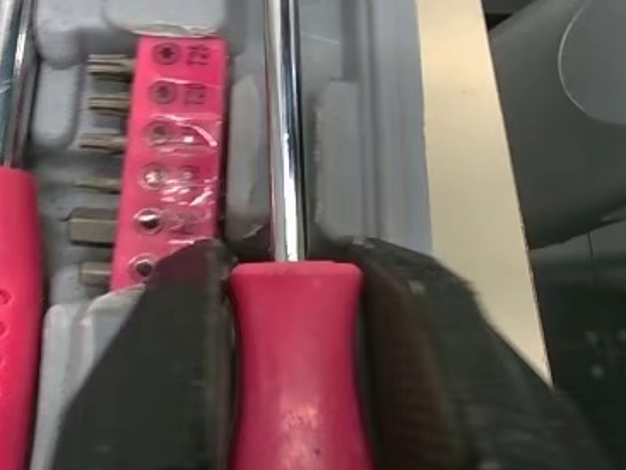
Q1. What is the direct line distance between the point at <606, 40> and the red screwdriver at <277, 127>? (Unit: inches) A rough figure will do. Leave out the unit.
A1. 7

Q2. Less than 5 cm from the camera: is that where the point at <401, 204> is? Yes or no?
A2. No.

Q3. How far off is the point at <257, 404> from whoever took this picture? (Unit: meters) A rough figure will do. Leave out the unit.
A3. 0.08

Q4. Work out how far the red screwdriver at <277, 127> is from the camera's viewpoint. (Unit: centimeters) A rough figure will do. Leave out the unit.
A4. 11

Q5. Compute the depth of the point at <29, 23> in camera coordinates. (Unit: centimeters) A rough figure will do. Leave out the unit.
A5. 12

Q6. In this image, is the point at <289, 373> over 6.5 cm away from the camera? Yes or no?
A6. Yes.

